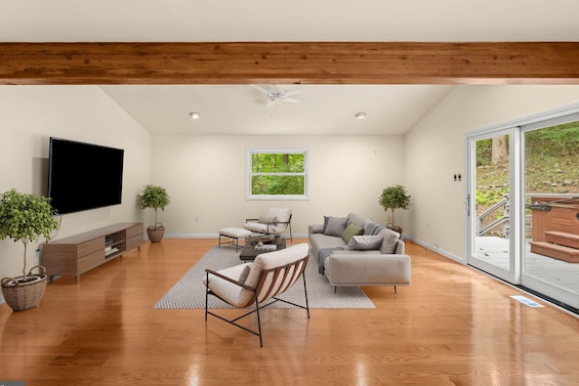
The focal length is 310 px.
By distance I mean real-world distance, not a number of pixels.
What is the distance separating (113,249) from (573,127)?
625 cm

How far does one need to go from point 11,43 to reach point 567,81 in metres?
4.49

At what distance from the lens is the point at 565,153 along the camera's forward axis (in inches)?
135

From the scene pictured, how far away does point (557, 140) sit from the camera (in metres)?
3.52

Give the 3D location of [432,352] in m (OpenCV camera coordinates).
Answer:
(1.15, 1.28, 2.52)

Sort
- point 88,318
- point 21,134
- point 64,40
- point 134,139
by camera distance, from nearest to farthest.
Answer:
point 64,40 < point 88,318 < point 21,134 < point 134,139

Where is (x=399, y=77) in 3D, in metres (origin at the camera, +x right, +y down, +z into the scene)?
(0.88, -0.94, 2.48)

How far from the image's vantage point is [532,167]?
3879mm

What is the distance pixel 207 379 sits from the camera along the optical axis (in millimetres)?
2157

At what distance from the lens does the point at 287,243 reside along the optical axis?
6651mm

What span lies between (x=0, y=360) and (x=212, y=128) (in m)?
5.41

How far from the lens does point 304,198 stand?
7486 millimetres

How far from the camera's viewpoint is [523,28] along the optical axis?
229 centimetres

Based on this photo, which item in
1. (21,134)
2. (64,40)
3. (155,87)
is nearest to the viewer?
(64,40)

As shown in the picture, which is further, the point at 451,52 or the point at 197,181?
the point at 197,181

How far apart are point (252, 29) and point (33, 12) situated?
1553 mm

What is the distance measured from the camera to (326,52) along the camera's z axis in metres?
2.46

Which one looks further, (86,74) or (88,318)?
(88,318)

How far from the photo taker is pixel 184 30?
2.31 meters

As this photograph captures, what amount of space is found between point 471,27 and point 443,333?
2.57 meters

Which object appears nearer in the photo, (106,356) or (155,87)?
(106,356)

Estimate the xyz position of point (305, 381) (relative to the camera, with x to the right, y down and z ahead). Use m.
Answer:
(0.11, 1.30, 2.15)

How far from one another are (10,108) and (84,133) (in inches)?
51.6
